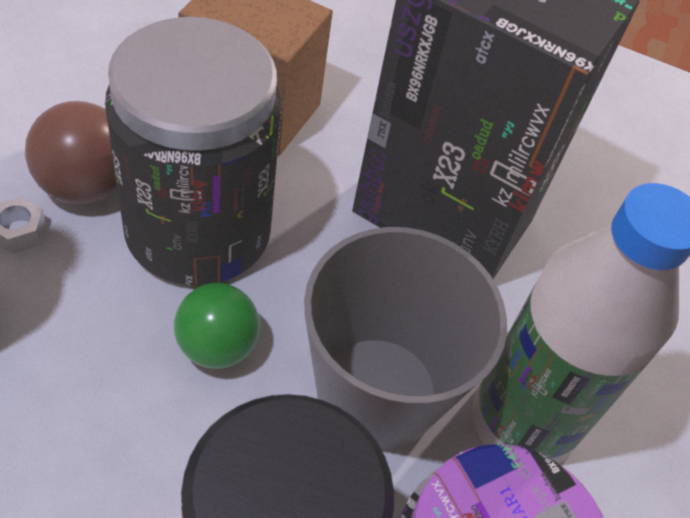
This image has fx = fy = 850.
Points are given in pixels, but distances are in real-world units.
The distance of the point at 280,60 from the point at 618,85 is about 26.9cm.
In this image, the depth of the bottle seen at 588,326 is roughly 32.7cm.
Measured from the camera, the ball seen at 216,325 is 40.4cm away.
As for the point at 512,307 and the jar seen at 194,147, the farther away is the point at 512,307.
